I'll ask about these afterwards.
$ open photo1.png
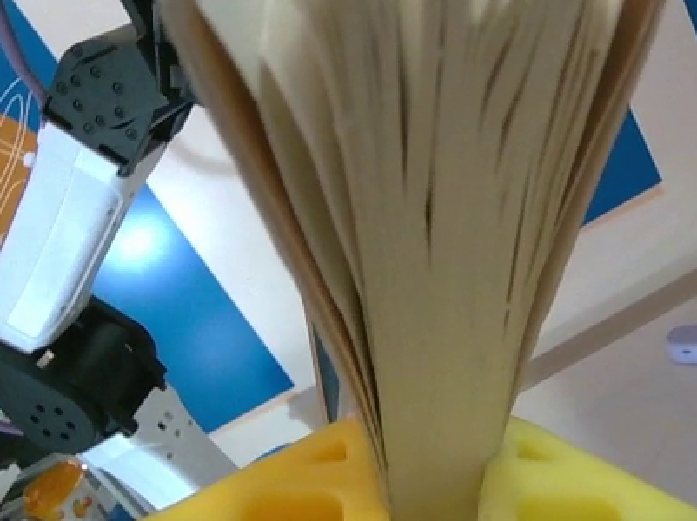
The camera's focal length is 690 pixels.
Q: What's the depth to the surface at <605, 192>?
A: 826 millimeters.
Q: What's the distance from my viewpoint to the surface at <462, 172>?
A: 61 millimeters.
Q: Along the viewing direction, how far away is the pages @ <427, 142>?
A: 59 millimeters.
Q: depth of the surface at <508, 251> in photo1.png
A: 66 millimeters.
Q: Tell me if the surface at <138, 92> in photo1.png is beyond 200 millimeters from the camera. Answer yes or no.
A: Yes.
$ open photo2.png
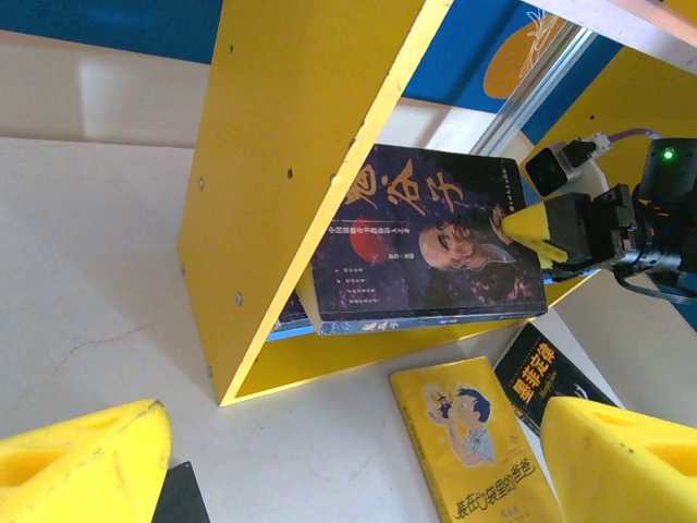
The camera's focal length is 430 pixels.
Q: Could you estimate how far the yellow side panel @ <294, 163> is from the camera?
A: 240 millimeters.
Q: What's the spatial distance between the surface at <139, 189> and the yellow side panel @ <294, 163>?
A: 375 millimeters.
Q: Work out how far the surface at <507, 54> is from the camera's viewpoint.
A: 723 millimeters.
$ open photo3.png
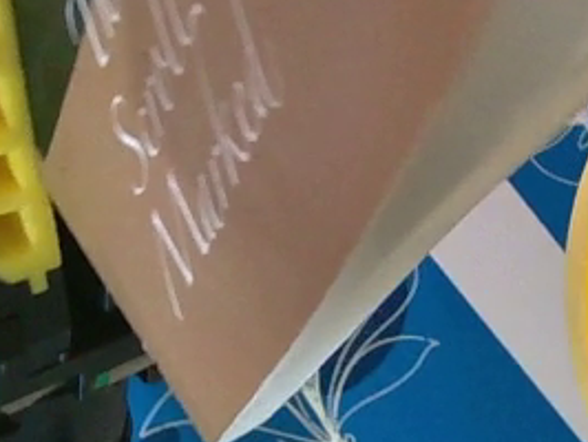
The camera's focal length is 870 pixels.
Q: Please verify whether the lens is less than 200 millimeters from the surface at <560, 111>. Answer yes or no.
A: Yes.
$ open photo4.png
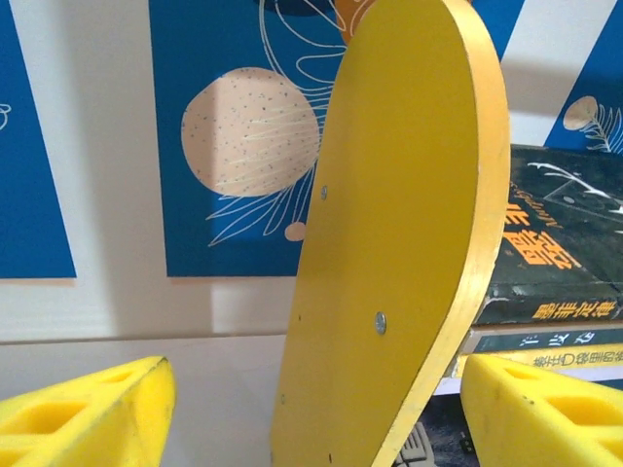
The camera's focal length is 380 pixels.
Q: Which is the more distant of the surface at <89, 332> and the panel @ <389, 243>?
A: The surface at <89, 332>.
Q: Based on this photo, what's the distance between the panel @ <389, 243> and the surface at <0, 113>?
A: 461 millimeters.
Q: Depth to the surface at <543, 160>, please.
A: 253 millimeters.
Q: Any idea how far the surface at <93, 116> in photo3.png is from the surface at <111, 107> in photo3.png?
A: 7 millimeters.
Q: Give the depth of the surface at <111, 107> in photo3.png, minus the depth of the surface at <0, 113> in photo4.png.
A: -266 millimeters.
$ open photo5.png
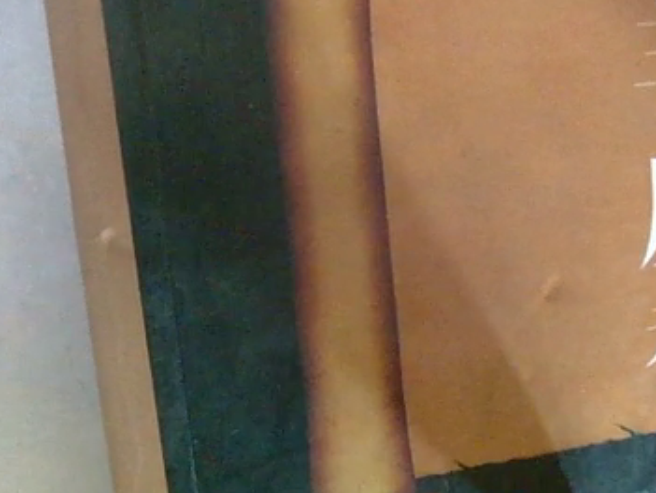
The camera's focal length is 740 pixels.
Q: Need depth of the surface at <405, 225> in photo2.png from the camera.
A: 341 millimeters.
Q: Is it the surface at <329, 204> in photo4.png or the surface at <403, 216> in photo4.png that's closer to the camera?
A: The surface at <403, 216> in photo4.png.
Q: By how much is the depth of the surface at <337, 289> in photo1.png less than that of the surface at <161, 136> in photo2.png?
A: 529 millimeters.
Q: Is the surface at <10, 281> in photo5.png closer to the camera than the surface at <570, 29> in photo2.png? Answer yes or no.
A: Yes.
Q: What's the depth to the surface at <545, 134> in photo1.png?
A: 61 millimeters.
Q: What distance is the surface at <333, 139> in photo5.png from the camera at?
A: 82 millimeters.
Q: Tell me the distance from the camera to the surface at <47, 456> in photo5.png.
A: 91 millimeters.
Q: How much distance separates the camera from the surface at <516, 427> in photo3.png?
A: 817 millimeters.
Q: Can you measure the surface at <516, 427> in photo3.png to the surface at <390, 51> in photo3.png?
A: 782 millimeters.
